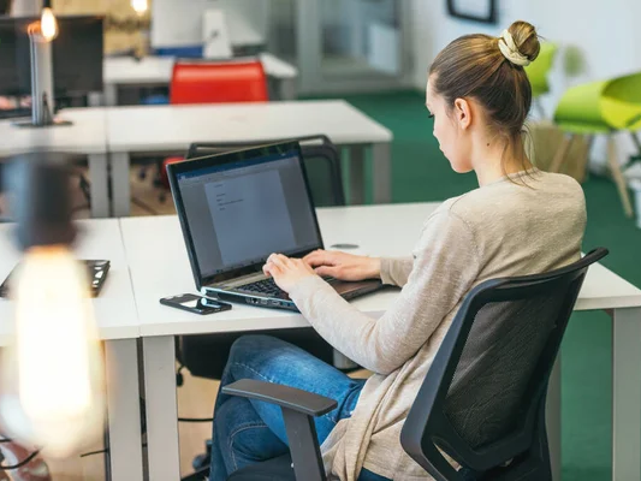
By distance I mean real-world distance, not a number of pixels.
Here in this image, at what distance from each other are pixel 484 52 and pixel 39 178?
764mm

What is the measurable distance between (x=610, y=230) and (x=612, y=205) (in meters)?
0.59

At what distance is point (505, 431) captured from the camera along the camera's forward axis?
6.42ft

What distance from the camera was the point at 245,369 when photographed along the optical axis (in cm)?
229

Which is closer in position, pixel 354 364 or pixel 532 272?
pixel 532 272

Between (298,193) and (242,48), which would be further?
(242,48)

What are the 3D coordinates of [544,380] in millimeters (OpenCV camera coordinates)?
(381, 239, 1963)

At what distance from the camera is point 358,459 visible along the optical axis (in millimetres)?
1951

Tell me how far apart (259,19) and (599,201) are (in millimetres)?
2362

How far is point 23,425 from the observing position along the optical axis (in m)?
2.79

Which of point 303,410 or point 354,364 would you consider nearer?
point 303,410

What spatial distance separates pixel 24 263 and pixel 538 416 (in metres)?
1.18

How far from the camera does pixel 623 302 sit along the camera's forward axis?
2333 millimetres

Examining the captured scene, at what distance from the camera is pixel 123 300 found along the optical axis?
7.70 feet

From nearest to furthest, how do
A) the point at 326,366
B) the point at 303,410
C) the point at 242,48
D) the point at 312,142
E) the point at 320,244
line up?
the point at 303,410 < the point at 326,366 < the point at 320,244 < the point at 312,142 < the point at 242,48

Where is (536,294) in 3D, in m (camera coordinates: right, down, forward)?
(0.33, 0.08, 1.73)

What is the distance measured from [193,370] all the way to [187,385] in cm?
75

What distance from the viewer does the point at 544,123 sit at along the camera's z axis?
7021 millimetres

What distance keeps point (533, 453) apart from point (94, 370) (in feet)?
2.91

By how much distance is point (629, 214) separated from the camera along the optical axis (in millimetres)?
5966

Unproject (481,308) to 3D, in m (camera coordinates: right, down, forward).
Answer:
(0.24, 0.10, 1.74)

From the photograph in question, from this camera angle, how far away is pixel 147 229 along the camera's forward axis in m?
2.99

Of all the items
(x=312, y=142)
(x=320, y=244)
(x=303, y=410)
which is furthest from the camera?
(x=312, y=142)
